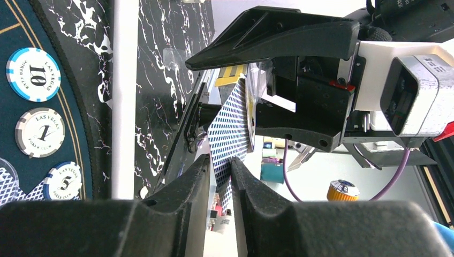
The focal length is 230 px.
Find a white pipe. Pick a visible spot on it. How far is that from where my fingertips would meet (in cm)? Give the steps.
Where the fingertips would meet: at (219, 158), depth ≈ 14.9 cm
White pipe: at (125, 23), depth ≈ 25.1 cm
Ahead = object depth - fingertip depth = 25.1 - 14.9 = 10.2 cm
Right of the fingertips ≈ -10.4 cm
Down from the fingertips ≈ -13.5 cm
Straight-line distance = sqrt(ahead^2 + right^2 + down^2) = sqrt(10.2^2 + (-10.4)^2 + (-13.5)^2) = 19.9 cm
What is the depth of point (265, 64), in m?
0.215
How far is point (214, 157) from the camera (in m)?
0.120
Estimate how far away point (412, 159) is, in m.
0.778
